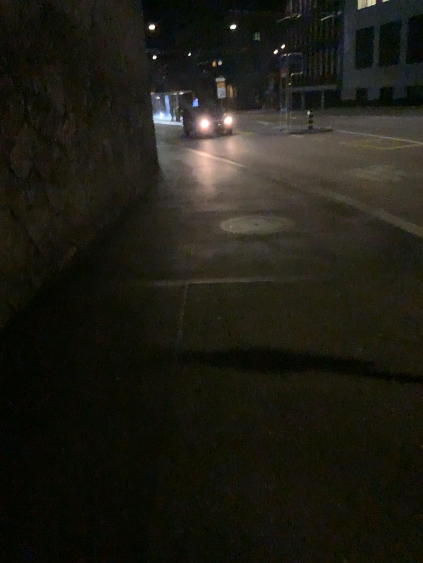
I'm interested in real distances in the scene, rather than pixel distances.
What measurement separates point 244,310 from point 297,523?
6.49ft

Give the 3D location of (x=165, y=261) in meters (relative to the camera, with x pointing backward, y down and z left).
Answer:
(-4.81, -0.14, 0.46)

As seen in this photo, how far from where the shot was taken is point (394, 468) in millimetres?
2006

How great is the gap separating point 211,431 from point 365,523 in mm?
799

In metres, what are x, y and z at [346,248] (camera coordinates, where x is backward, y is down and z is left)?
(-4.98, -0.28, -1.43)

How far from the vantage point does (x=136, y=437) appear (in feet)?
7.38

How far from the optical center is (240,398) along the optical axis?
2.54m

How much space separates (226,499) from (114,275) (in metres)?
2.93

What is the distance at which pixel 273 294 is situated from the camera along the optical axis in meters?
3.88

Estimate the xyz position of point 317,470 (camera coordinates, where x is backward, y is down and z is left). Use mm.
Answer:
(-2008, 832, -454)

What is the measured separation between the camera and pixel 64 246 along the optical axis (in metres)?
4.76

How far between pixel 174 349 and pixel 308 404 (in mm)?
988

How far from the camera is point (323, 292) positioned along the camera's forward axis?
389 cm

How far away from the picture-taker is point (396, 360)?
2834 millimetres

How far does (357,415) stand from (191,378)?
3.05 ft

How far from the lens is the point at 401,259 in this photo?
15.1ft

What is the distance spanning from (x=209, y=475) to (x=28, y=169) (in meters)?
3.17

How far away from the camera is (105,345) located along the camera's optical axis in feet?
10.3
